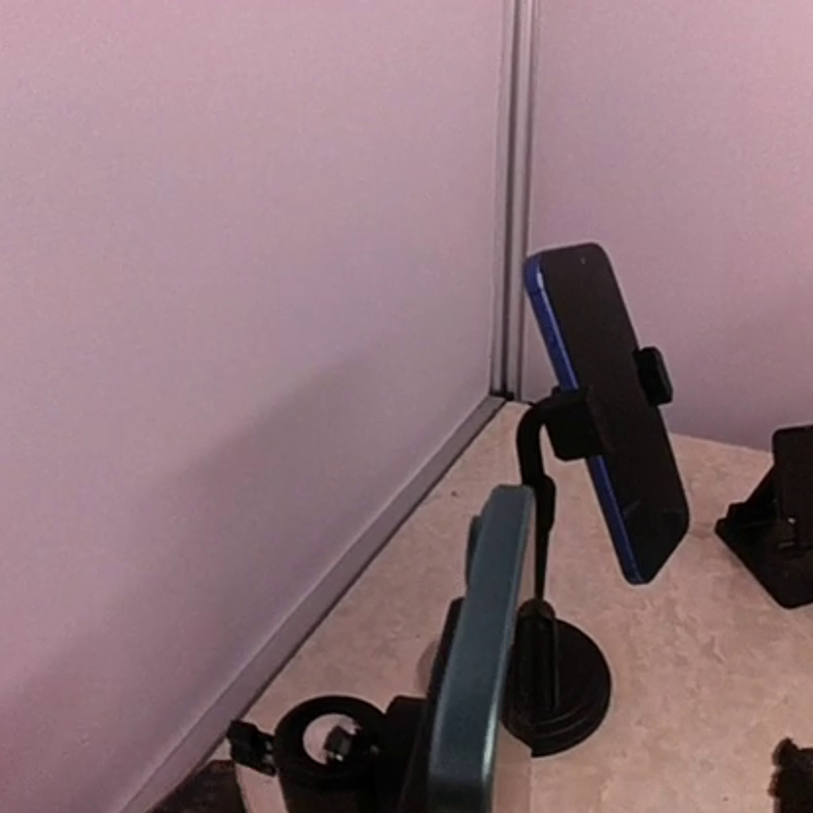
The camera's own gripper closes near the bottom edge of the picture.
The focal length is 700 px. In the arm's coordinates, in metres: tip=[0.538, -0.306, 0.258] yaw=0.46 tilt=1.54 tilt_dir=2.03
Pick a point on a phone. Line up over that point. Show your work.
Phone: pixel (573, 294)
Where the gripper would land: (512, 797)
Gap right in the image ~ 0.027 m
Gap up in the image ~ 0.220 m
Image right, in the arm's axes = (cos(yaw), sin(yaw)) = (cos(0.46), sin(0.46)) = (0.896, 0.444)
Image up, in the arm's axes = (-sin(yaw), cos(yaw)) = (-0.444, 0.896)
Move = gap right * image right + gap up * image up = 0.027 * (0.896, 0.444) + 0.220 * (-0.444, 0.896) = (-0.073, 0.209) m
New position = tip + move = (0.538, -0.306) + (-0.073, 0.209) = (0.465, -0.097) m
Length of the move = sqrt((-0.073)**2 + 0.209**2) = 0.221 m
Lined up to begin with (within 0.02 m)? 0.221 >= 0.02, so no
